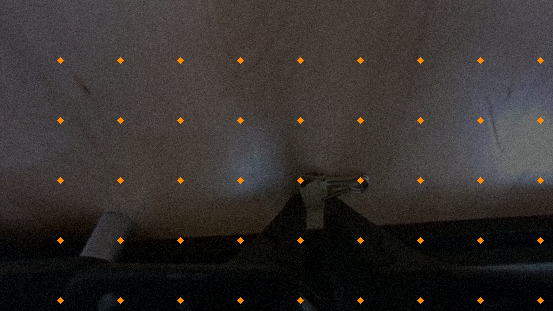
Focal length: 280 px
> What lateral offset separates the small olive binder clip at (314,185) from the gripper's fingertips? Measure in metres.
right: 0.002 m
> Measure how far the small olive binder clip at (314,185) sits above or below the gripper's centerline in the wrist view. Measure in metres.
up: 0.014 m
